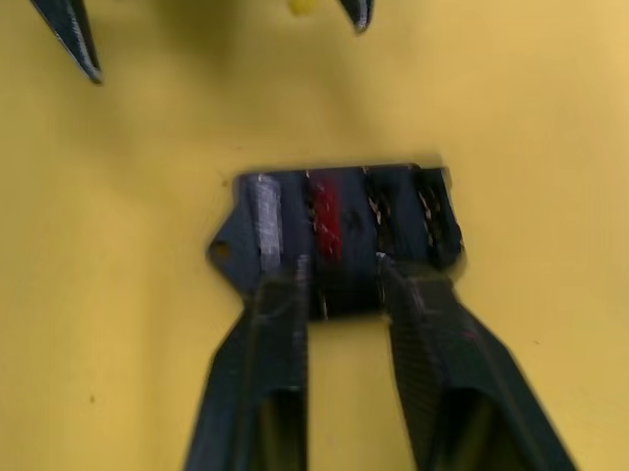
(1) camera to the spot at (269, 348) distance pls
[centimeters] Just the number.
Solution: 6.4
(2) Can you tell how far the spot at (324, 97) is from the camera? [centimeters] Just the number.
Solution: 15.2
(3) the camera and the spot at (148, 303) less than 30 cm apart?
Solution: Yes.
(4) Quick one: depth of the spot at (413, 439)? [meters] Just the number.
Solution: 0.074
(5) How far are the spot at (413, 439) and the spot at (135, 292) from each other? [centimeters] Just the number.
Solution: 9.0
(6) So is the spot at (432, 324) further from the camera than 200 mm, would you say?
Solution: No.
